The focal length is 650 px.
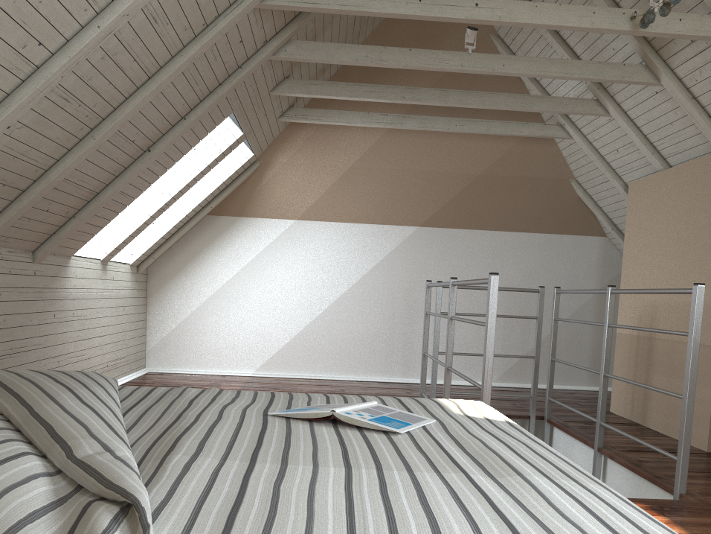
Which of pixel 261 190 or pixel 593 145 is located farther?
pixel 261 190

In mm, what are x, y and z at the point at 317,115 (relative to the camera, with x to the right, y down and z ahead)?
(-261, -1023, 4635)

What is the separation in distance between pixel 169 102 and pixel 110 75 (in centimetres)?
60

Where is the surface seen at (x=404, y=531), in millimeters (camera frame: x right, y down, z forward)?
(54, 289, 690)

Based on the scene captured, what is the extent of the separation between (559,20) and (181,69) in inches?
62.1

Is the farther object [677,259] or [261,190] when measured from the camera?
[261,190]

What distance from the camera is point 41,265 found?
3348 mm

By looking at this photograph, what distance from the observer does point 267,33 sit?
3.27 meters

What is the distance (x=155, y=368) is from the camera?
17.4 ft

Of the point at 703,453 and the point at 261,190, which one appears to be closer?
the point at 703,453

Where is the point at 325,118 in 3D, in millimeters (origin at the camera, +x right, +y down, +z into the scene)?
(-205, -998, 4635)

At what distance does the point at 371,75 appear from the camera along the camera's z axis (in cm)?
478

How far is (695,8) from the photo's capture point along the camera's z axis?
3.04 m

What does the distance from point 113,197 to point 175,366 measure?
2194 mm

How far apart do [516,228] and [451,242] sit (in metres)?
0.55

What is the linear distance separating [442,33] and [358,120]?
797mm

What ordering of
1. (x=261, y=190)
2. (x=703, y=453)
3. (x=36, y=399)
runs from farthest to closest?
(x=261, y=190)
(x=703, y=453)
(x=36, y=399)

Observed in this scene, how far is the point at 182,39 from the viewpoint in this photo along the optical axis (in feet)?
8.75

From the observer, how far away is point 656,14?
2.90 metres

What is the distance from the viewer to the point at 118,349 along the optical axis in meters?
4.61

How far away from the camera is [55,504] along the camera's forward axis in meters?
0.71

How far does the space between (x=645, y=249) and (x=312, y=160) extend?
2460 mm

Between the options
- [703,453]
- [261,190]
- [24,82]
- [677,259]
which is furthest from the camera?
[261,190]
